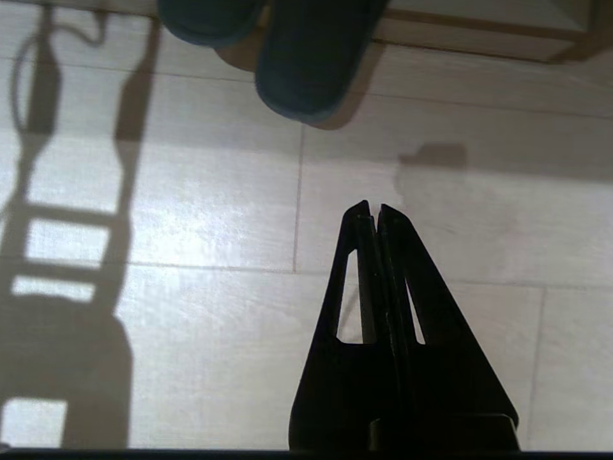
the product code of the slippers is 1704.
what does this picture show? it shows a black gripper pointing over a pale tiled floor, with a pair of dark slippers near the top and shadows on the left.
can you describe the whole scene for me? the camera looks down at a light floor with thin seams between its panels, and a black gripper with closed fingers reaches in from the bottom. two dark slippers sit at the top edge next to something that looks wooden. a large shadow with gaps in it falls across the left side.
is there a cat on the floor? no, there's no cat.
Can you measure the spot at (496,58) to the slippers at (311,64)? In metres, please. about 0.233 metres
closer one? the slippers at (311,64) / the spot at (112,347) the slippers at (311,64)
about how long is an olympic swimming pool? 50 metres
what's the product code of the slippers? the product code of the slippers is 1704.
Depth reading at the spot at (221,125)? In metres, please. about 0.436 metres
